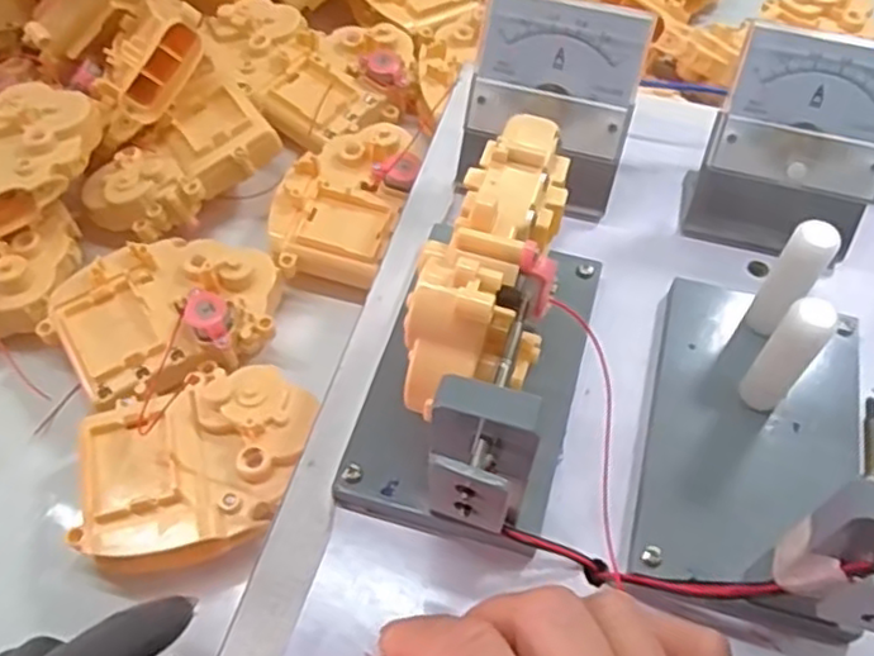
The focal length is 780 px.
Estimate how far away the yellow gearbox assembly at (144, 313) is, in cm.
35.6
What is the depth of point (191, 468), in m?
0.296
